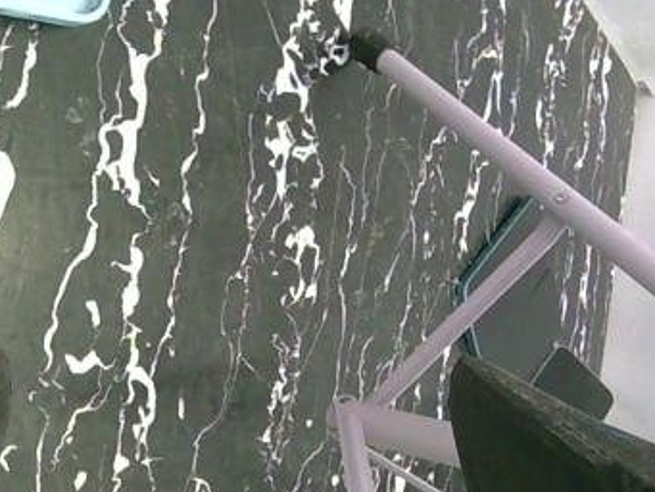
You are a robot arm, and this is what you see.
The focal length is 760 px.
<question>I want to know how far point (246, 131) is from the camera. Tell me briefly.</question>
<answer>The z-distance from the camera to point (246, 131) is 0.364m.</answer>
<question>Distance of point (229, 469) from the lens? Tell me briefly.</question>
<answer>Point (229, 469) lies at roughly 0.364m from the camera.</answer>
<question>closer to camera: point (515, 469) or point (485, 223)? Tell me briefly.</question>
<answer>Of point (515, 469) and point (485, 223), the lower depth value goes to point (515, 469).</answer>
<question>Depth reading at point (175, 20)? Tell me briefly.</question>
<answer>Point (175, 20) has a depth from the camera of 0.322m.</answer>
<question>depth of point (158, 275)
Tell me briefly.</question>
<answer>Seen from the camera, point (158, 275) lies at a depth of 0.321m.</answer>
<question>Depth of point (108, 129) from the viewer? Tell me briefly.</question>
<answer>The estimated depth of point (108, 129) from the camera is 0.296m.</answer>
